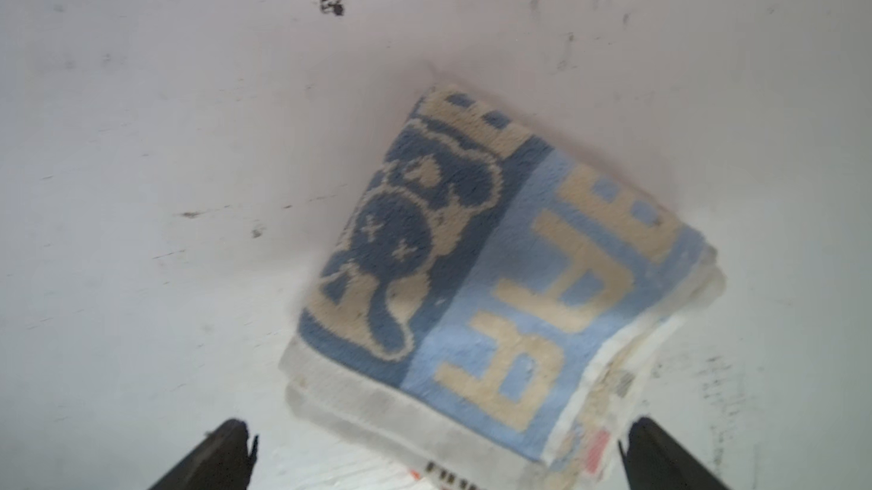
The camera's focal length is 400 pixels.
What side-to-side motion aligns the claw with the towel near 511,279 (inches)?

right: 1.0

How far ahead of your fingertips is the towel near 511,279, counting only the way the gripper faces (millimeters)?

59

